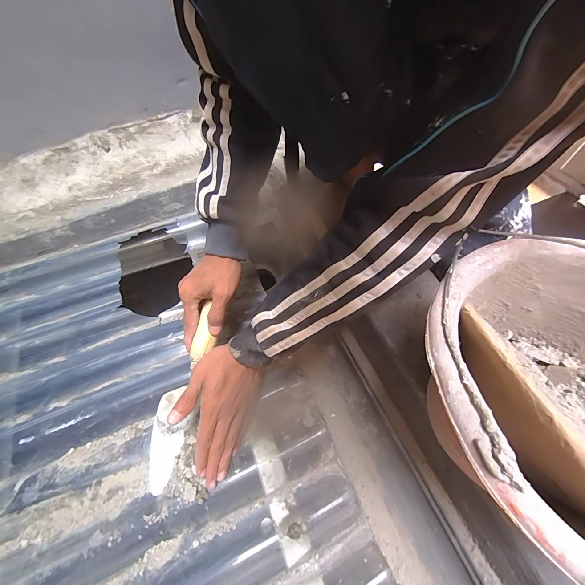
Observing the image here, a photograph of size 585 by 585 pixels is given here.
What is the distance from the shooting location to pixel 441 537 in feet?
1.124

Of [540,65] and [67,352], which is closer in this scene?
[540,65]

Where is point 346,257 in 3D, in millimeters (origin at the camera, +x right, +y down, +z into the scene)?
(53, -34, 270)

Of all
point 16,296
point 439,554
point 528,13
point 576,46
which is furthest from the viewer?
point 16,296

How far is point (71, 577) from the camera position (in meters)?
0.288

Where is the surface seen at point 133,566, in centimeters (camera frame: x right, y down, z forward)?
(-17.4, 30.0, 30.0)

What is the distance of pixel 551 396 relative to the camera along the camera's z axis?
0.604ft

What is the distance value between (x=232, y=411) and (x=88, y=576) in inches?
8.54

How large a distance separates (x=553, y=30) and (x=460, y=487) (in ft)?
1.305

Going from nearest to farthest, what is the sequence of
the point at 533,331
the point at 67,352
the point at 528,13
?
the point at 528,13, the point at 533,331, the point at 67,352

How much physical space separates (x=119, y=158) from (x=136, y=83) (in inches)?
5.31

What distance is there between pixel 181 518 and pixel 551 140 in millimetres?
477

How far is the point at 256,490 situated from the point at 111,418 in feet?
0.712

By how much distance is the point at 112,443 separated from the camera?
0.366 m

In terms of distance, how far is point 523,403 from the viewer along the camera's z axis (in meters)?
0.197

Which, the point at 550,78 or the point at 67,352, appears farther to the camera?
the point at 67,352

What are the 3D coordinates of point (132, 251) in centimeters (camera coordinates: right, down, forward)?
(-34.2, -8.8, 58.4)

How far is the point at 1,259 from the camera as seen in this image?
0.484 m

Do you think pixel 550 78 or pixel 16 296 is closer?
pixel 550 78

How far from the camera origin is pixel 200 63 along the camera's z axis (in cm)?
28.7

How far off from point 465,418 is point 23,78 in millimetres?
705

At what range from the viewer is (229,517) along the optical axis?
1.061 ft

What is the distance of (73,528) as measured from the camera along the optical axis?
317mm
